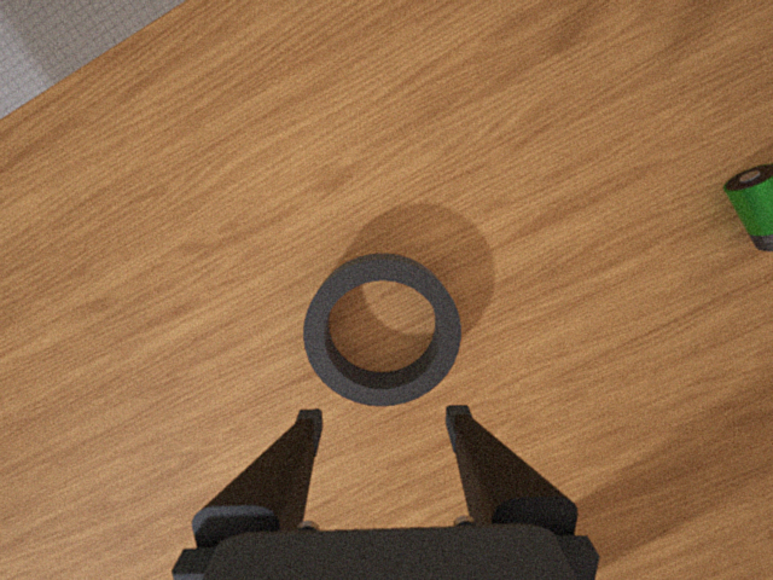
the point at (710,546) sideways correction (inches): right 11.7
tool tip to the point at (710,546) along axis (inches): 4.4
required lateral move for the battery: right
side shift to align with the roll of tape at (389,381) (inches): right 0.2
